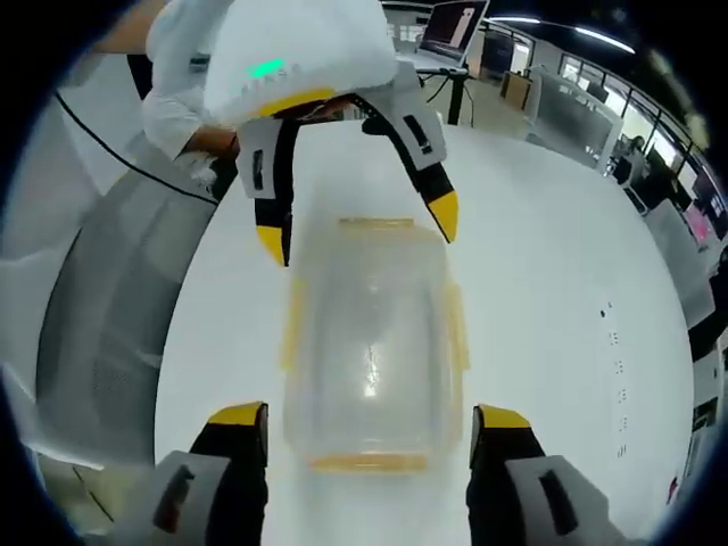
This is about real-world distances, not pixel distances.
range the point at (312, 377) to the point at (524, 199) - 0.40m
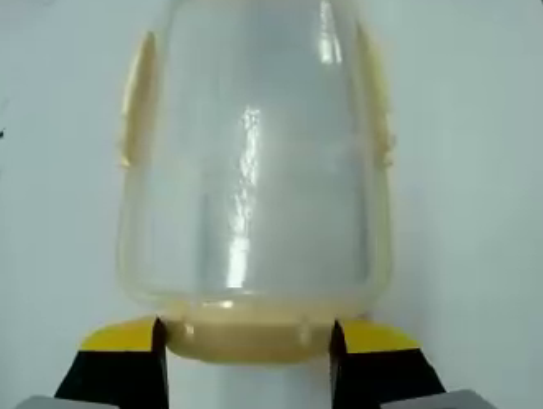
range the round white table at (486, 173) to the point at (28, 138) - 0.42m
